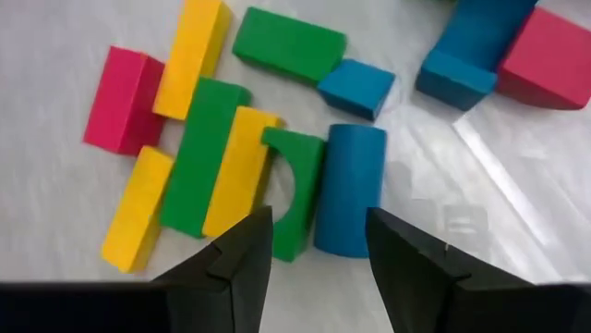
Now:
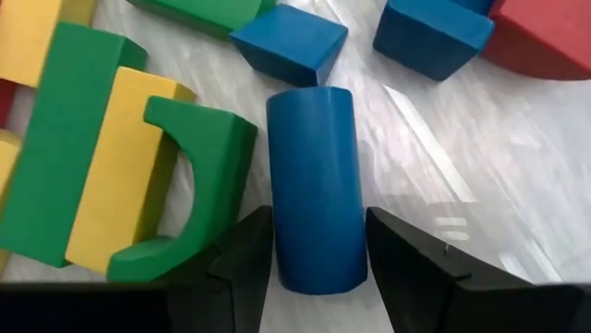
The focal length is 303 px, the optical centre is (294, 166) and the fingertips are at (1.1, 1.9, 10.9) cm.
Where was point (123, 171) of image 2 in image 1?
[241, 175]
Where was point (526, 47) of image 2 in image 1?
[527, 88]
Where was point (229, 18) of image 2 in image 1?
[312, 72]
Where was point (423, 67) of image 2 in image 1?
[452, 101]
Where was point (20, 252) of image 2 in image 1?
[175, 228]
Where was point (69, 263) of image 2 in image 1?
[205, 235]
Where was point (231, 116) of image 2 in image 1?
[318, 139]
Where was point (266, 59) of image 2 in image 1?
[338, 101]
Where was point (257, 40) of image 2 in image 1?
[333, 89]
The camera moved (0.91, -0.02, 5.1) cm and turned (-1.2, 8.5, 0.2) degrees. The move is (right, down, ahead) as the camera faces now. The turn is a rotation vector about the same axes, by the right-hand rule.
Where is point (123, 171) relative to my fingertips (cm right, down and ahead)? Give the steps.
Match in image 1: (241, 175)
Lens distortion: small
Without the rotation = (241, 175) rotated by (1.2, -8.5, -0.2) degrees = (193, 169)
Disparity in x = 193 - 123 = 70 px
Pixels from centre = 193 - 294 = -101 px
Depth = (focal length × move right - pixels from centre × move ahead) / disparity = (303 × 0.91 - (-101) × 5.1) / 70 = (275.73 - (-515.1)) / 70 = 790.83 / 70 = 11.3 cm
Right of the camera = (x - centre x) × depth / focal length = (123 - 294) × 11.3 / 303 = -6.4 cm
Down from the camera = (y - centre y) × depth / focal length = (171 - 166) × 11.3 / 303 = 0.2 cm
Offset = (right, down, depth) - fingertips = (-6.4, 0.2, 11.3) - (1.1, 1.9, 10.9) = (-7.5, -1.7, 0.4) cm
Is that point where the fingertips would close? no
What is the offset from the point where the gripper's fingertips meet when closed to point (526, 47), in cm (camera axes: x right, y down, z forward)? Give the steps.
Match in image 1: (527, 88)
Lens distortion: small
Without the rotation = (527, 88) rotated by (1.2, -8.5, -0.2) degrees = (463, 88)
Disparity in x = 463 - 526 = -63 px
Pixels from centre = 463 - 294 = 169 px
Depth = (focal length × move right - pixels from centre × move ahead) / disparity = (303 × 0.91 - 169 × 5.1) / (-63) = (275.73 - 861.9) / (-63) = -586.17 / (-63) = 9.3 cm
Right of the camera ≈ 7.3 cm
Down from the camera ≈ -3.7 cm
Offset = (right, down, depth) - fingertips = (7.3, -3.7, 9.3) - (1.1, 1.9, 10.9) = (6.2, -5.6, -1.6) cm
Is that point where the fingertips would close? no
